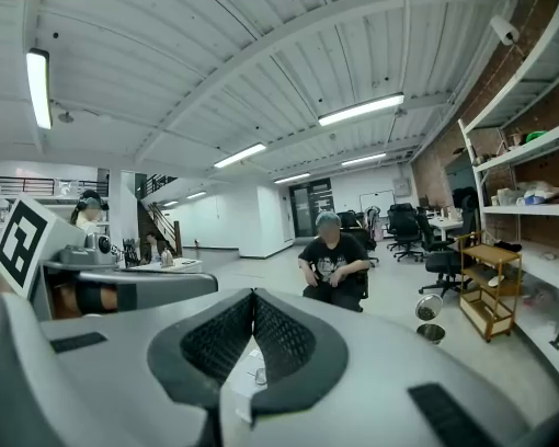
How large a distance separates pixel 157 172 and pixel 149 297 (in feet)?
13.523

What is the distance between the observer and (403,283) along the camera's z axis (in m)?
2.260

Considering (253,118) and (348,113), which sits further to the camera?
(253,118)

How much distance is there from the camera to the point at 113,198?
220.2cm

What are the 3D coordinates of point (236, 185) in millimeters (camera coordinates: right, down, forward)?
(-1410, -1240, 5175)

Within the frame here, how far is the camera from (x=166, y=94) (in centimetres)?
137.6

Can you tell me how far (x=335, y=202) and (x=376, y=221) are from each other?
234.0cm

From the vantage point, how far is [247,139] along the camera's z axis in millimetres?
3004

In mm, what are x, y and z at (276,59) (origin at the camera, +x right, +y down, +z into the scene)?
(31, -1734, 1287)

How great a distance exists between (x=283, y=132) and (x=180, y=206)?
200.60 inches

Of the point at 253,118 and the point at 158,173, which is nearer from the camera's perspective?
the point at 253,118

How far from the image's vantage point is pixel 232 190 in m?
5.226

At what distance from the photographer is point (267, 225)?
17.323ft

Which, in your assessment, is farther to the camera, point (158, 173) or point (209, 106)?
point (158, 173)

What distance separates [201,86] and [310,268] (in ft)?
7.499

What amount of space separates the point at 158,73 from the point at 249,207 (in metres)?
4.212

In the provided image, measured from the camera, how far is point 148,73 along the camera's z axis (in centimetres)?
99.5

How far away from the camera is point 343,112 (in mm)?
1883

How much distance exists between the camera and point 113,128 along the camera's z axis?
5.015ft

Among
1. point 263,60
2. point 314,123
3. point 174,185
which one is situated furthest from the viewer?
point 174,185

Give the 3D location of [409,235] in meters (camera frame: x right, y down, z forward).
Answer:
(2.841, 0.291, 3.214)

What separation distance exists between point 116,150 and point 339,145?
5064 mm

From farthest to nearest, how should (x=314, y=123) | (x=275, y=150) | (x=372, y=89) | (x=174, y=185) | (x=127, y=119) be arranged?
(x=174, y=185), (x=275, y=150), (x=314, y=123), (x=372, y=89), (x=127, y=119)
